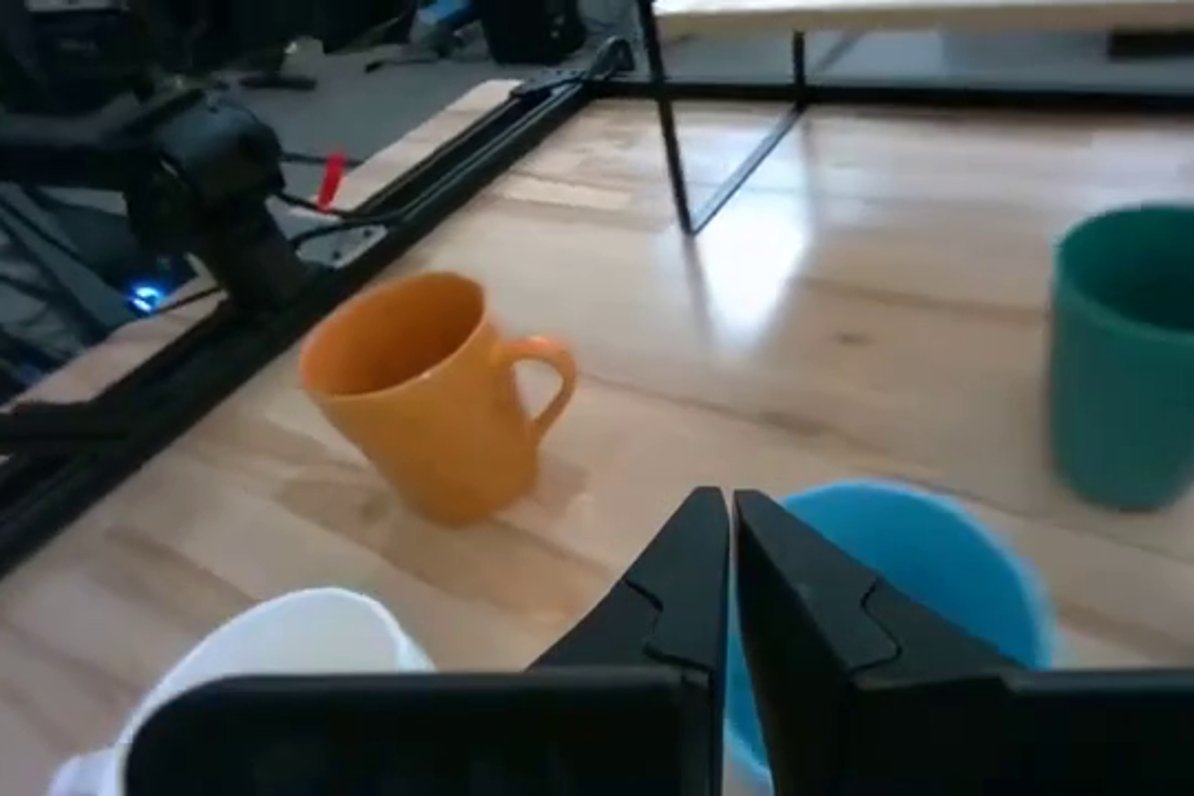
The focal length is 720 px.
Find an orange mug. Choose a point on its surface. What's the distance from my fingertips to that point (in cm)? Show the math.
Where the fingertips would meet: at (747, 516), depth ≈ 10.9 cm
Orange mug: at (427, 399), depth ≈ 29.0 cm
Forward = object depth - fingertip depth = 29.0 - 10.9 = 18.1 cm
Right of the fingertips ≈ -11.1 cm
Down from the fingertips ≈ -1.6 cm
Distance = √(forward² + right² + down²) = √(18.1² + (-11.1)² + (-1.6)²) = 21.3 cm
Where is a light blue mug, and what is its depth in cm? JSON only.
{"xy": [925, 578], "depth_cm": 21.2}
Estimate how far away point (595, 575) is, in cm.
31.6
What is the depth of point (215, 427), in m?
0.450
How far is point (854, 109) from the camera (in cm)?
59.1
